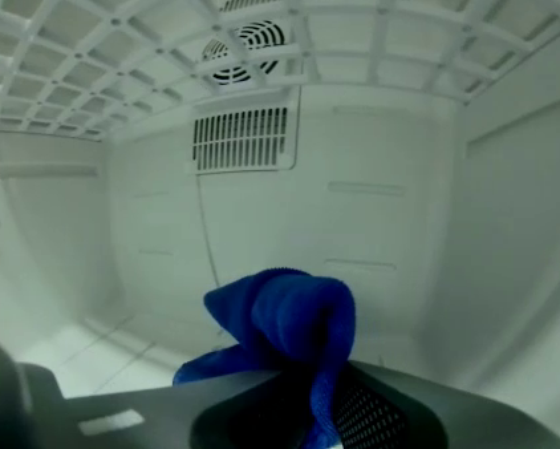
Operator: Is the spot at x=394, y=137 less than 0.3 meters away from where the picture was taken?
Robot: yes
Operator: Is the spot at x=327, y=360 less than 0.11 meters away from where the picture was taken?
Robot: yes
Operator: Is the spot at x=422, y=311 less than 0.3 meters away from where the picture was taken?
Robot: yes
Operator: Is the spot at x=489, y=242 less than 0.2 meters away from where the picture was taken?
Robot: yes
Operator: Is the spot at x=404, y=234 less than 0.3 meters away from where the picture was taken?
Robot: yes
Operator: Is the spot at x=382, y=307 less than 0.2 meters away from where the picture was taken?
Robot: yes
